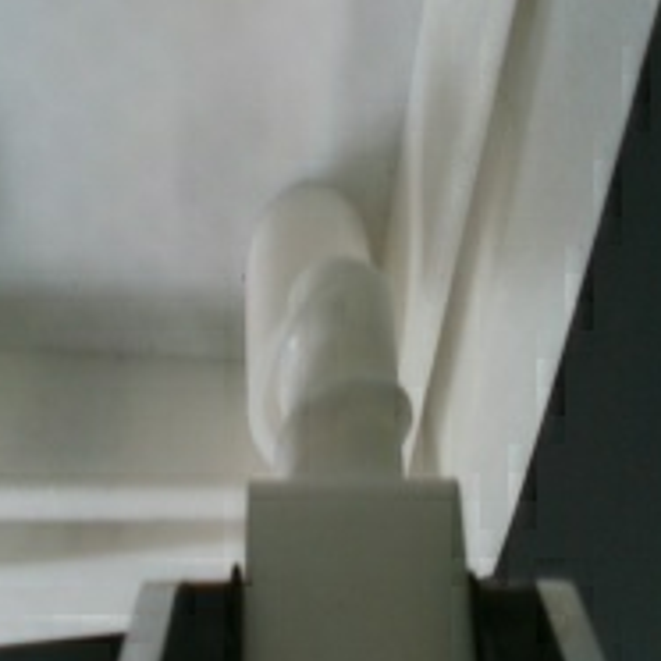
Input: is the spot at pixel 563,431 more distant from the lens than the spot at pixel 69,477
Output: Yes
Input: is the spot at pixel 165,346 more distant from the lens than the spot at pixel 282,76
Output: Yes
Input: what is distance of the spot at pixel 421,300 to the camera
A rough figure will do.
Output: 0.12 m
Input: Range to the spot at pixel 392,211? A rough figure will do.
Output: 0.14 m
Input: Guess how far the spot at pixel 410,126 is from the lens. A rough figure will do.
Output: 0.13 m
